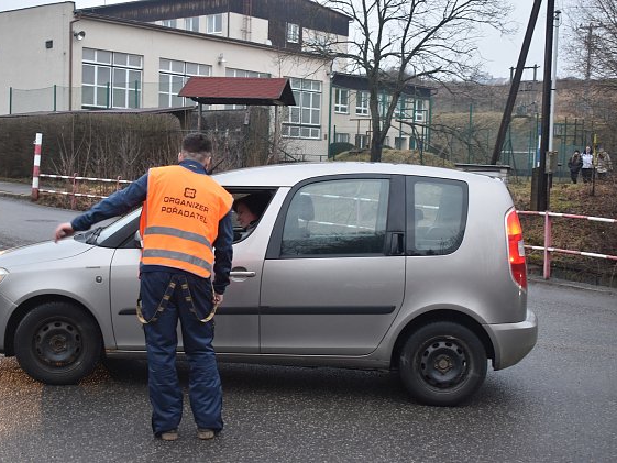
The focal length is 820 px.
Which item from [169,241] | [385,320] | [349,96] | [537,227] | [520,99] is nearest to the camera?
[169,241]

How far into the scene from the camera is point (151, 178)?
4.77m

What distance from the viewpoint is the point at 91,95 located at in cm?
3830

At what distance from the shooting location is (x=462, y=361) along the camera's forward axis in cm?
569

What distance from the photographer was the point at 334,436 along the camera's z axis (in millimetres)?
5015

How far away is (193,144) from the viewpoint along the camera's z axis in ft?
16.1

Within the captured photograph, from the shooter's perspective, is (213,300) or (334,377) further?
(334,377)

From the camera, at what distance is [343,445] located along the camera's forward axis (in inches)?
191

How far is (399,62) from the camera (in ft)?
105

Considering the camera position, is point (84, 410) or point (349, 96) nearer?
point (84, 410)

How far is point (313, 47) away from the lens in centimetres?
3238

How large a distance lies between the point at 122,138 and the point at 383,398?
1974cm

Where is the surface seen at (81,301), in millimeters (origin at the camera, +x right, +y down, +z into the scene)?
(-1582, 491, 5673)

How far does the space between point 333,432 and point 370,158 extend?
100ft

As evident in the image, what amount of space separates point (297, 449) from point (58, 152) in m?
23.7

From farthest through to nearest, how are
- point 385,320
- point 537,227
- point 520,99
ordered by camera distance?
point 520,99 → point 537,227 → point 385,320

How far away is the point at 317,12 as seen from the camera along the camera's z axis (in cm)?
3288

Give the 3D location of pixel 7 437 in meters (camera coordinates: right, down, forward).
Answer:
(-1.79, 1.22, 4.82)

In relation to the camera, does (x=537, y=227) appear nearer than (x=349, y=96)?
Yes

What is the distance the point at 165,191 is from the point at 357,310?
1658 mm

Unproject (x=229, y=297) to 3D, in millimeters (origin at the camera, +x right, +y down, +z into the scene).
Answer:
(-542, 451, 5571)

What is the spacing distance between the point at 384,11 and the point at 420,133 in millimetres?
5197

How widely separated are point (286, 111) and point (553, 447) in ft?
67.6
